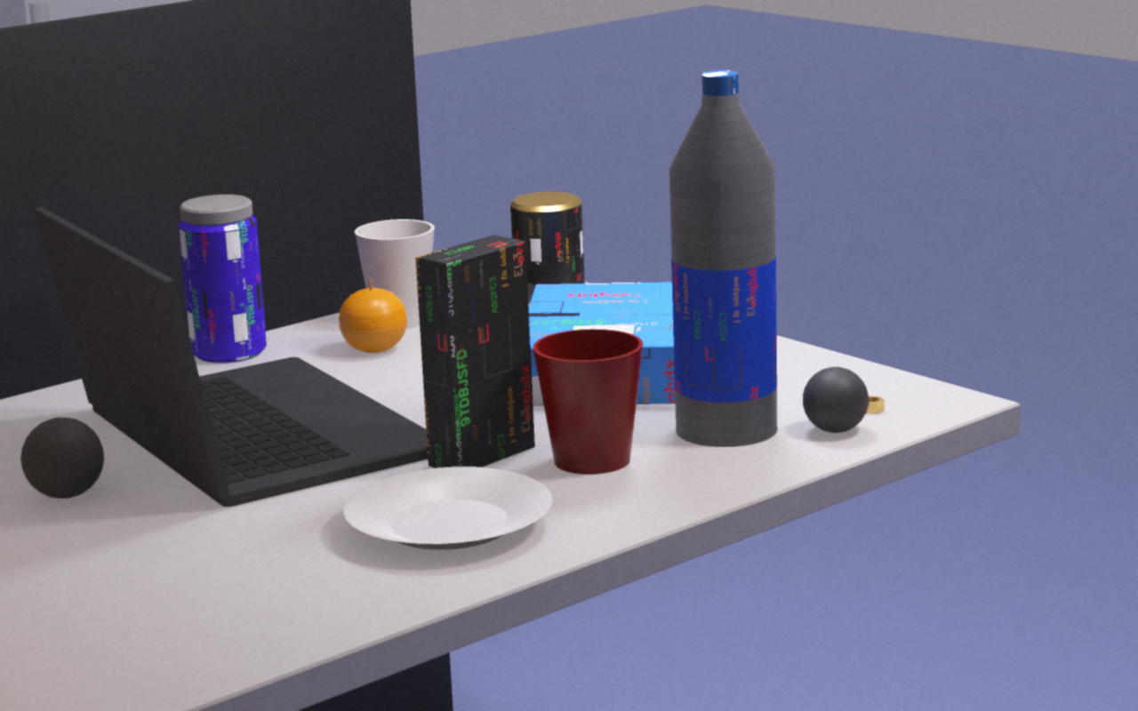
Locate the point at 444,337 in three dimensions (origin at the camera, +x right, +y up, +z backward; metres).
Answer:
(-0.102, 0.015, -1.805)

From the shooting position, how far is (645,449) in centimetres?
188.1

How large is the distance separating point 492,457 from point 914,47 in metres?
5.66

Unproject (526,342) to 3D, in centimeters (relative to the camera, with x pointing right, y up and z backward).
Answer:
(-3.5, 1.1, -186.3)

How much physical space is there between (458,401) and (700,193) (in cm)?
26.1

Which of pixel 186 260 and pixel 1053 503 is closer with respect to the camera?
pixel 186 260

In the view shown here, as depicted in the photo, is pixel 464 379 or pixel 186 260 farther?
pixel 186 260

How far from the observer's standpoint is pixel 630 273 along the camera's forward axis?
15.695ft

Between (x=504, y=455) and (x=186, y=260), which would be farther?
(x=186, y=260)

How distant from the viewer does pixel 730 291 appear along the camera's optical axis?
6.024ft

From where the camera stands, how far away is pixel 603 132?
243.61 inches

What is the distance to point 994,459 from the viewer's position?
142.39 inches

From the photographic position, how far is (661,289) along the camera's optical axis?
215.0 centimetres

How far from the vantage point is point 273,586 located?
1632mm

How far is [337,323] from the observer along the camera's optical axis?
7.463 ft

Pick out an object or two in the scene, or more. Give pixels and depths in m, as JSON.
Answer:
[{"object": "jar", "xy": [222, 278], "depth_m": 2.128}, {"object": "laptop", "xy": [249, 406], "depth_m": 1.992}]

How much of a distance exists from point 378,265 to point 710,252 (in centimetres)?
49.7

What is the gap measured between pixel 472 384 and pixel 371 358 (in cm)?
34.8
